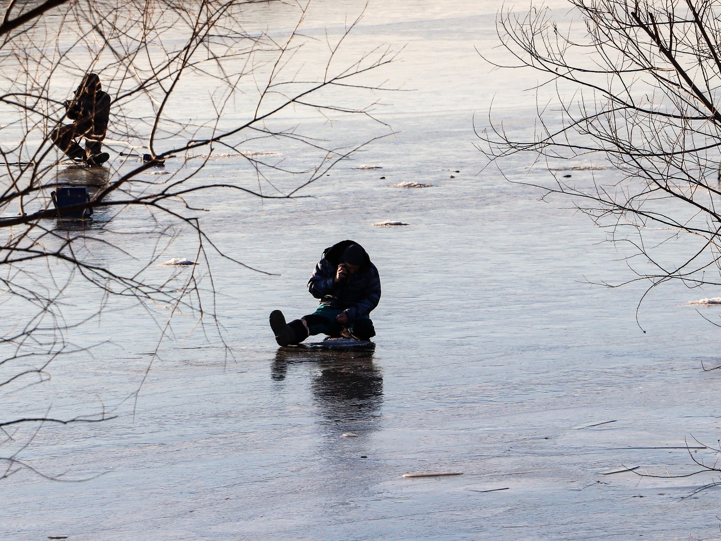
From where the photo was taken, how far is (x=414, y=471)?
17.8 metres

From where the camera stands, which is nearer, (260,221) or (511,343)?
(511,343)

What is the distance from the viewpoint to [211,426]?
19.6m

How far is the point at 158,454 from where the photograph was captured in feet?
61.2

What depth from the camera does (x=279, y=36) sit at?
66.1m

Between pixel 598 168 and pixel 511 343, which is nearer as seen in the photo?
pixel 511 343

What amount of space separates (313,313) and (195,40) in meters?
14.2

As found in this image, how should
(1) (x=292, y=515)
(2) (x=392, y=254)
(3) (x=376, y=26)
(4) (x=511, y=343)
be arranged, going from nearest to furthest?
1. (1) (x=292, y=515)
2. (4) (x=511, y=343)
3. (2) (x=392, y=254)
4. (3) (x=376, y=26)

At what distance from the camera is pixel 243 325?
24.7m

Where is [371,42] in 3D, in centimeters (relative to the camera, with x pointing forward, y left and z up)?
(6473, -24, 514)

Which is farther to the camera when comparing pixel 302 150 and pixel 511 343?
pixel 302 150

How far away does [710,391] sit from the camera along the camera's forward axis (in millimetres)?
21093

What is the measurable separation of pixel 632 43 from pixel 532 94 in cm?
3689

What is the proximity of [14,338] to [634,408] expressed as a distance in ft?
38.6

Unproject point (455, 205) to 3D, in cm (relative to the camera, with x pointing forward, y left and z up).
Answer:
(3585, -118, 81)

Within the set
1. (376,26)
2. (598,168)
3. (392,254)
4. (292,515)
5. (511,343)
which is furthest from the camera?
(376,26)

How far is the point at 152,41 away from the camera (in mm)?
10848

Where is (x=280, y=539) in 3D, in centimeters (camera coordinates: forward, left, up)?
(1582, 44, -148)

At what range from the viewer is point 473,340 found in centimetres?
2378

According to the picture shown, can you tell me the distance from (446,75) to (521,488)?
40.8 meters

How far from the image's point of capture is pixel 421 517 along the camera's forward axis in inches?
646

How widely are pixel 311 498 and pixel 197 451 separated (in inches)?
74.7

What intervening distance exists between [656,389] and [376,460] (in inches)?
143
